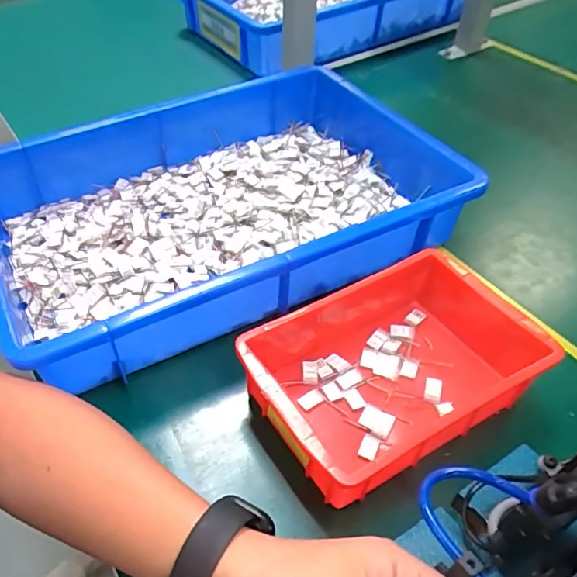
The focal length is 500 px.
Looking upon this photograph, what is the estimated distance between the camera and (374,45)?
886 millimetres

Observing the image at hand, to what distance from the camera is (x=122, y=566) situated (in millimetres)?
265

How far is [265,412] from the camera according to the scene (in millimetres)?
378

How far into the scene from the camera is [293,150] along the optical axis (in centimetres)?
61.6

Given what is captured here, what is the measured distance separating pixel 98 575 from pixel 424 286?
0.415 meters

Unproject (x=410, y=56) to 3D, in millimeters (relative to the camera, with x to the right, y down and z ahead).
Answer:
(195, -374, 890)

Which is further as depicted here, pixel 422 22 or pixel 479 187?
pixel 422 22

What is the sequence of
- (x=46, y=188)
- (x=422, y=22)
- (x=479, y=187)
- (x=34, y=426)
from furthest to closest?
(x=422, y=22) → (x=46, y=188) → (x=479, y=187) → (x=34, y=426)

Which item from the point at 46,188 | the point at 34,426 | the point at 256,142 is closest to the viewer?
the point at 34,426

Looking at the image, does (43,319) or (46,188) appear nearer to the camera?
(43,319)

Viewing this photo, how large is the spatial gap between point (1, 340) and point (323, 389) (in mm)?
238

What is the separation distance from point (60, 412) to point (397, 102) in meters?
0.639

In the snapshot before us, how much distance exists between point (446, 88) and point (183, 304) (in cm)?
59.3

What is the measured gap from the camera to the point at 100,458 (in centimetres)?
28.6

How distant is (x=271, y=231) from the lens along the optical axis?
0.511 m

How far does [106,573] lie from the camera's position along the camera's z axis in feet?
1.481

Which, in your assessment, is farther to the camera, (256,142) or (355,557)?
(256,142)

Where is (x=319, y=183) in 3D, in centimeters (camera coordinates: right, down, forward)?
(3.2, -11.3, 57.1)

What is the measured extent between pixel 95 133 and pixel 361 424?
41.6 centimetres

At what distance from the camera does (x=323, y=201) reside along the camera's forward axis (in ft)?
1.789

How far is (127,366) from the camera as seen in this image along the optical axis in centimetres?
38.6

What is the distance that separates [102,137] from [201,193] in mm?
123

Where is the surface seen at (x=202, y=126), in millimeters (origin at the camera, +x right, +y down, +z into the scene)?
(-105, -193, 620)
